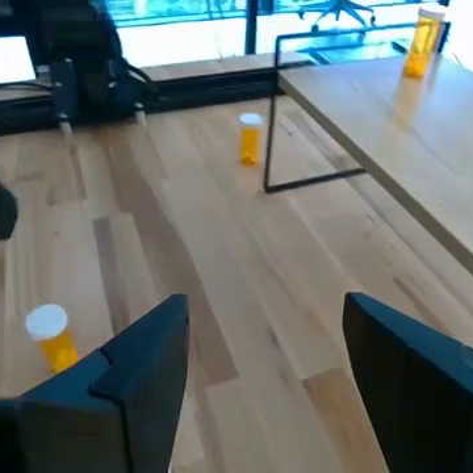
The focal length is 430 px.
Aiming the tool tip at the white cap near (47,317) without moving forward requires 14.1 cm left and 10.2 cm down.
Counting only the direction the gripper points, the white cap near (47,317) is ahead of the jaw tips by 16.3 cm.
